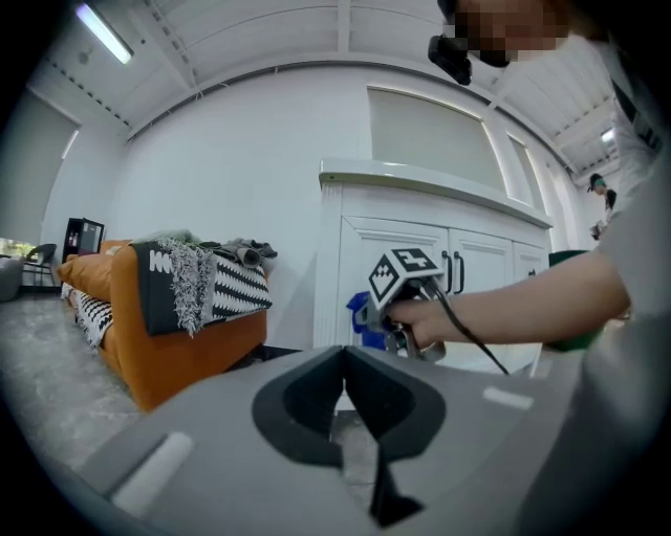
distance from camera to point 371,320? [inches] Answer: ~9 in.
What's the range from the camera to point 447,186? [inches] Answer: ~13 in.
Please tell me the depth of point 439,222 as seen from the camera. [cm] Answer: ~37 cm.
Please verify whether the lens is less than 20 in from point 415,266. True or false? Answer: True.
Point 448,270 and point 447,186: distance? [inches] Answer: ~9 in.
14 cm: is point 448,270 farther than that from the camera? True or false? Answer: True.
